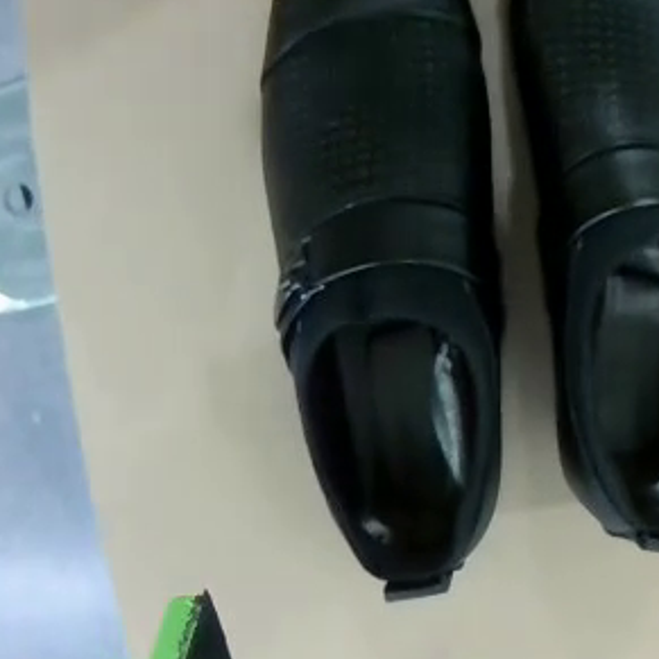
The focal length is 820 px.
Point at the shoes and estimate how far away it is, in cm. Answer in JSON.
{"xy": [388, 198], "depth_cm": 26.2}
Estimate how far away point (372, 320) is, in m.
0.26
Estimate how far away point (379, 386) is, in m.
0.27
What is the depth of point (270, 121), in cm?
30.1
